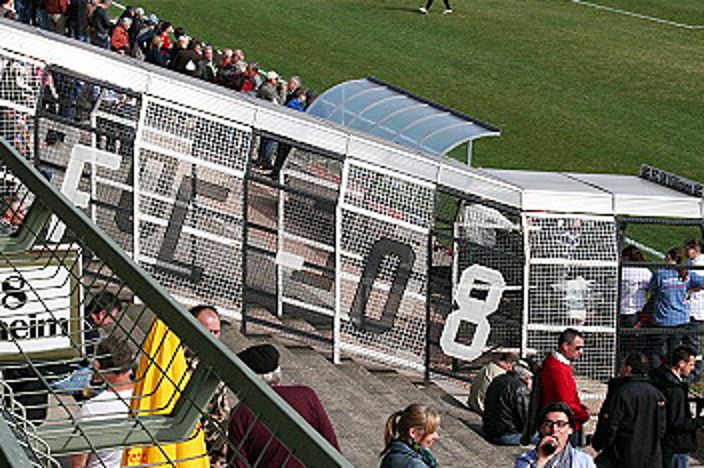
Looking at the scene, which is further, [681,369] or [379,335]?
[379,335]

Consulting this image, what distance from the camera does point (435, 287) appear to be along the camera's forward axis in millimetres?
15962

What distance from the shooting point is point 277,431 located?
3743 millimetres

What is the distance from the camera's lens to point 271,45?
37228mm

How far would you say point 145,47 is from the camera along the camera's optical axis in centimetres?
2763

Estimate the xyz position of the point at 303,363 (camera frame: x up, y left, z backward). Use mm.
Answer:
(-1242, 472, -15721)

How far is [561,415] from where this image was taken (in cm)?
973

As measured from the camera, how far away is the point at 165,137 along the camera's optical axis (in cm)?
1604

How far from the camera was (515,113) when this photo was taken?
30.8 m

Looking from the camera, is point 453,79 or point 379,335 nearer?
point 379,335

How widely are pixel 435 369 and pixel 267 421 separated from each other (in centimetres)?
1239

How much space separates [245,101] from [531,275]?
11.0 feet

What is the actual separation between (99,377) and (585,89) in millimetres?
28693

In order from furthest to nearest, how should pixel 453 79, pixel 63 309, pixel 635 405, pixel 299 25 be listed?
pixel 299 25 → pixel 453 79 → pixel 635 405 → pixel 63 309

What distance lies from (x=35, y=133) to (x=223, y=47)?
20.2 m

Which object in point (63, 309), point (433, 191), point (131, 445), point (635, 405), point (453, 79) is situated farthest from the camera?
point (453, 79)

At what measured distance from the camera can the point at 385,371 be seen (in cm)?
1616

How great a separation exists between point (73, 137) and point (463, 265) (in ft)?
13.6

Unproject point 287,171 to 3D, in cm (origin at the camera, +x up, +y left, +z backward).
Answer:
(62, 64, -1615)

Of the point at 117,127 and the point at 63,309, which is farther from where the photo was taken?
the point at 117,127

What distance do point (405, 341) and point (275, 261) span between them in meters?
1.52

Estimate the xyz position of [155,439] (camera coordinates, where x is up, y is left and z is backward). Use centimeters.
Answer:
(-58, 56, -460)

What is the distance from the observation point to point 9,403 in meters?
5.11
